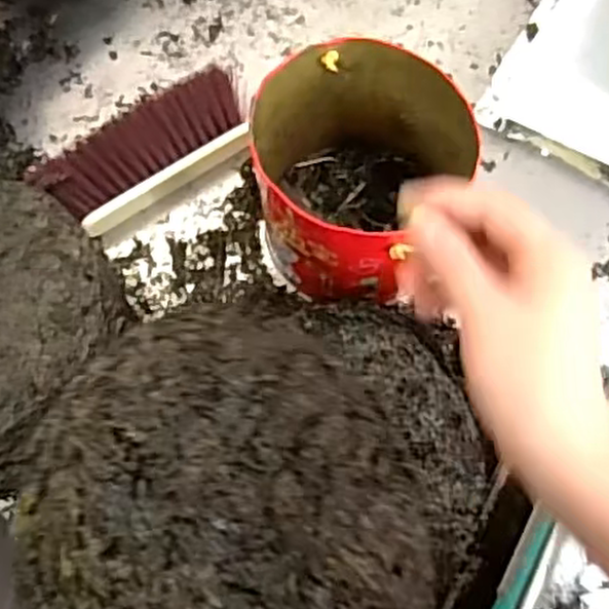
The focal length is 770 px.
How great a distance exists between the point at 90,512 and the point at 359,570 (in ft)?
0.438

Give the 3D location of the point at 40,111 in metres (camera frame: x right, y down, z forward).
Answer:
(-0.268, -0.197, 0.760)

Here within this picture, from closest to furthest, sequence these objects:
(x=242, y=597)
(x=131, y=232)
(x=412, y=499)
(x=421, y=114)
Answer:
(x=242, y=597), (x=412, y=499), (x=421, y=114), (x=131, y=232)

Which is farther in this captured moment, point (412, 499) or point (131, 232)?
point (131, 232)

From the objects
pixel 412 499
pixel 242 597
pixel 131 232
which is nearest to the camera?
pixel 242 597

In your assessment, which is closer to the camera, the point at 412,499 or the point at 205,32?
the point at 412,499

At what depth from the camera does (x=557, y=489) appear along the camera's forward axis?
1.002 ft

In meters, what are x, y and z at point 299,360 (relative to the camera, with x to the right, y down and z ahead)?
(-0.003, 0.028, 0.415)

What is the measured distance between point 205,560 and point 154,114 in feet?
1.566

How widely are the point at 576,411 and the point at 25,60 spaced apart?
68.3 centimetres

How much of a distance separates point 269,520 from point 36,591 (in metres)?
0.100

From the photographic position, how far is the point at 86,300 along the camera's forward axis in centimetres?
53.6

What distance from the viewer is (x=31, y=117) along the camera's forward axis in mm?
758

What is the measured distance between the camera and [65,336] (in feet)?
1.742

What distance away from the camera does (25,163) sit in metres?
0.740

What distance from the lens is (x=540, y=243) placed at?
1.071 ft

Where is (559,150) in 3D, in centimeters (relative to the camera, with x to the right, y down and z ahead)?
(25.0, -15.3, 74.4)

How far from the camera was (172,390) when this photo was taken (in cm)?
35.4

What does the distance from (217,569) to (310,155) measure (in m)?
0.479

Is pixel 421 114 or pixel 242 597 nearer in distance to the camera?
pixel 242 597

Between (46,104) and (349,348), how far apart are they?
0.423 meters

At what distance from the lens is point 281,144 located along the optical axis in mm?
682

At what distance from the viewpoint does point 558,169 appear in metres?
0.738
